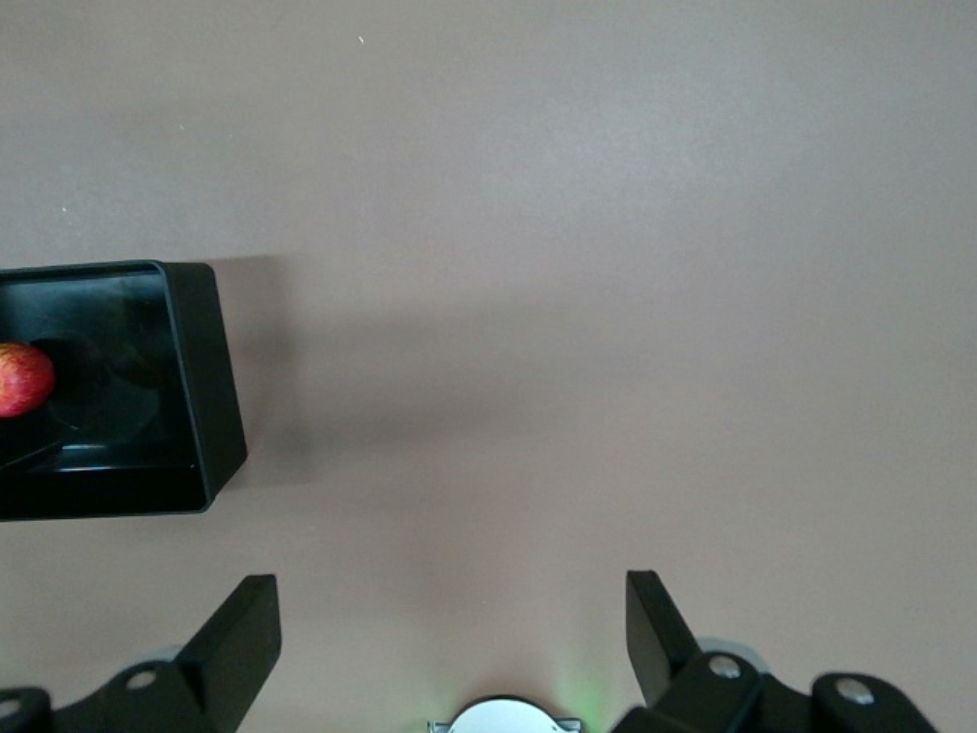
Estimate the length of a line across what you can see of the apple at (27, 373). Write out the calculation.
Physical size: about 6.9 cm
Endpoints: (27, 344), (27, 411)
Size in pixels = 411 - 344 = 67 px
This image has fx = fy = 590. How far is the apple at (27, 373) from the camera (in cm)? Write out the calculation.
Distance = focal length * physical size / size in pixels = 590 * 6.9 / 67 = 60.8 cm
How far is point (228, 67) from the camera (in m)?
0.56
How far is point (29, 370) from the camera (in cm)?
59.4
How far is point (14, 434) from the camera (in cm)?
66.9
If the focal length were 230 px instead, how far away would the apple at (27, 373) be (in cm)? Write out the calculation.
Distance = focal length * physical size / size in pixels = 230 * 6.9 / 67 = 23.7 cm
